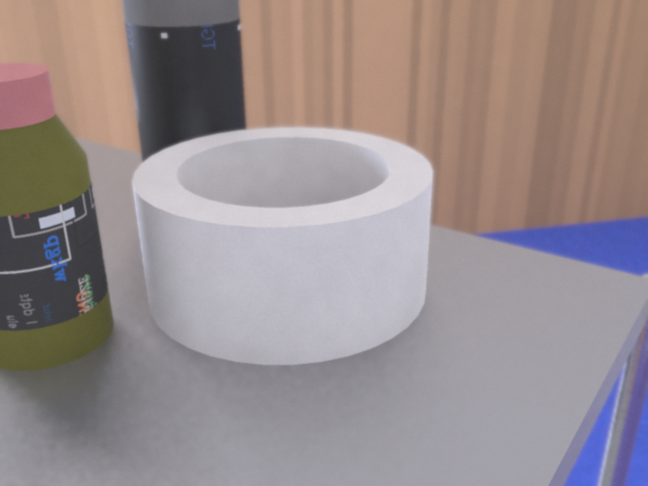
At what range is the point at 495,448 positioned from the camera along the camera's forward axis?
0.605ft

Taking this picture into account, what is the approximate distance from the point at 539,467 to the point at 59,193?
0.154 m

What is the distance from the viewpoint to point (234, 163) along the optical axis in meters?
0.279

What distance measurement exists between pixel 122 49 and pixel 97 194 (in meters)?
3.044

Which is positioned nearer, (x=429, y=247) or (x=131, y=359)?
(x=131, y=359)

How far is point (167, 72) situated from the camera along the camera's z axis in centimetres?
28.6

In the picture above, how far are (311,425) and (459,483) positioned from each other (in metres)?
0.044

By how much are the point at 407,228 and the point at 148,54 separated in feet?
0.458

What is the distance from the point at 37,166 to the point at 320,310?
93mm

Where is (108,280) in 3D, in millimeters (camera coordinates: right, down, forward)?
(-85, 15, 272)

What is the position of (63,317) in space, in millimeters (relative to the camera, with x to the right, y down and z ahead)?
(-81, 23, 215)

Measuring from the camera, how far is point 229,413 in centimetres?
19.8

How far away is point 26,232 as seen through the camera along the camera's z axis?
199 millimetres

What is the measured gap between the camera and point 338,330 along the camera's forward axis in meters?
0.218

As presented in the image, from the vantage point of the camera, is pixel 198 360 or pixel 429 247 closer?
pixel 198 360

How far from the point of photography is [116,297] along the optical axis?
0.260 metres

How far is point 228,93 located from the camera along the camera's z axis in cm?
29.9

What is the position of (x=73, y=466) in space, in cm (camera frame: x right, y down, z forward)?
(-6.5, 5.8, 17.9)

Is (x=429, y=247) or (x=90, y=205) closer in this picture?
(x=90, y=205)

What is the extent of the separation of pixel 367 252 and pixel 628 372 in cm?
14.3

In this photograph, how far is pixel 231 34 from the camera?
0.960 ft
